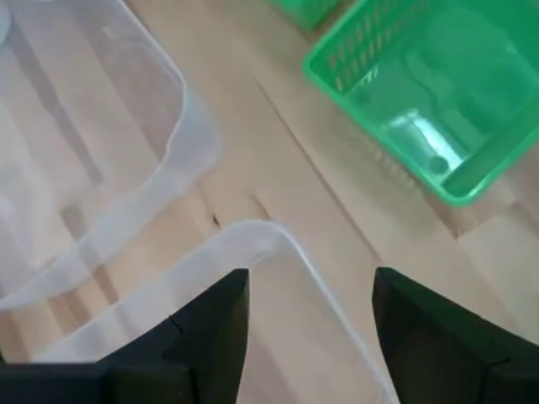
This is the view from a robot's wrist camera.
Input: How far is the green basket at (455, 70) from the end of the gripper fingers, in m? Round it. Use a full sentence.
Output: The green basket at (455, 70) sits 0.21 m from the gripper's fingertips.
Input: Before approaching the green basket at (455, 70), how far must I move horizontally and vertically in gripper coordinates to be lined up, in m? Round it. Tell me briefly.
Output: Move the gripper 0.10 m right and 0.06 m up.
